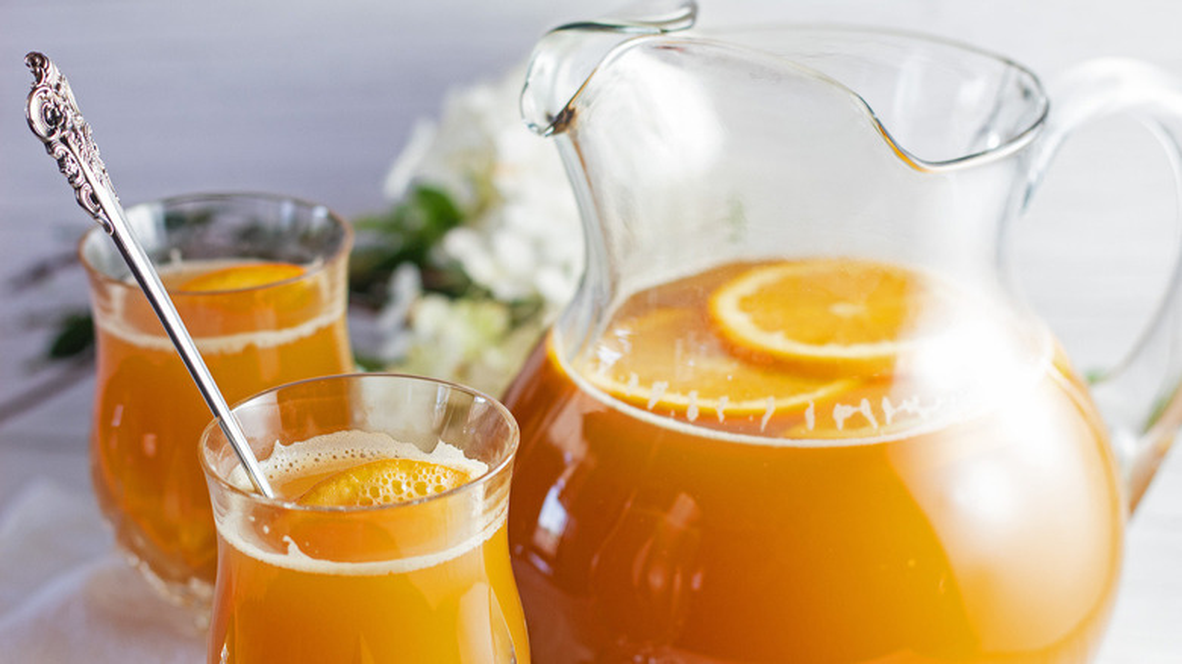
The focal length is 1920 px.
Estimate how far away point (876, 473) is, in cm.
45.8
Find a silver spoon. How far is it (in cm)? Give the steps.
Location: (109, 214)
Opposite edges: (25, 56), (267, 496)
Apparent size = √((267 − 25)² + (496 − 56)²) = 502 px
Real size ≈ 10.9 cm
Depth = focal length × real size ÷ apparent size = 1920 × 10.9 ÷ 502 = 41.7 cm
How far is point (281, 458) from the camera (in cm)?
45.0
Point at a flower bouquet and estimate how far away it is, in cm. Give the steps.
Location: (469, 244)
Opposite edges: (435, 375), (514, 72)
Apparent size = √((514 − 435)² + (375 − 72)²) = 313 px
Real size ≈ 12.0 cm
Depth = focal length × real size ÷ apparent size = 1920 × 12.0 ÷ 313 = 73.6 cm
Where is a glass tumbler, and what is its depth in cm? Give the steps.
Location: (240, 337)
Opposite edges: (128, 555), (264, 194)
Apparent size = √((264 − 128)² + (555 − 194)²) = 386 px
Real size ≈ 10.8 cm
Depth = focal length × real size ÷ apparent size = 1920 × 10.8 ÷ 386 = 53.7 cm
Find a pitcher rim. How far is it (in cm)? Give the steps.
Location: (879, 126)
Opposite edges: (534, 53), (1047, 103)
Apparent size = √((1047 − 534)² + (103 − 53)²) = 515 px
Real size ≈ 12.7 cm
Depth = focal length × real size ÷ apparent size = 1920 × 12.7 ÷ 515 = 47.3 cm
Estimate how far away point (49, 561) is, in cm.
65.7
